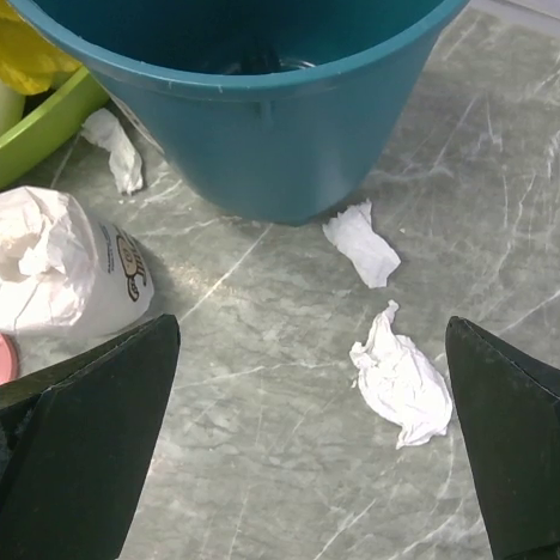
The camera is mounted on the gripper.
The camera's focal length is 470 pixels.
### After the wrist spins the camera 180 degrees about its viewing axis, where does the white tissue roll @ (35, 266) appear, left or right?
Right.

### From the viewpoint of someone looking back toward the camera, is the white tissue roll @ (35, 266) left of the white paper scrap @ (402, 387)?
No.

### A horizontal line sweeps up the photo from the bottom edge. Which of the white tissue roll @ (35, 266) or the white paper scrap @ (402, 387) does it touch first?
The white paper scrap.

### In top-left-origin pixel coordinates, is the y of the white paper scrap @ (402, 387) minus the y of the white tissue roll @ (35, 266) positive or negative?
Positive.

